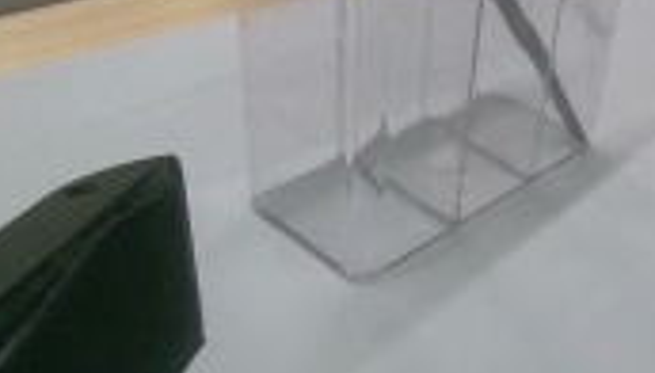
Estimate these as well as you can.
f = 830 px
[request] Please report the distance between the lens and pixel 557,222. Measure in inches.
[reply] The camera sees pixel 557,222 at a depth of 11 in.
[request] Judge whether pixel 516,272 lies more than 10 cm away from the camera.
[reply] yes
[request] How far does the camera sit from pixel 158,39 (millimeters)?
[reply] The camera is separated from pixel 158,39 by 396 mm.
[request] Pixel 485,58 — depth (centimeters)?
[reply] The range from the camera to pixel 485,58 is 25 cm.
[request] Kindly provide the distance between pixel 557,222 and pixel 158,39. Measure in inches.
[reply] The direct distance between pixel 557,222 and pixel 158,39 works out to 8 in.
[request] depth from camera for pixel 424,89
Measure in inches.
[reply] Along the camera's viewing axis, pixel 424,89 is 9 in out.
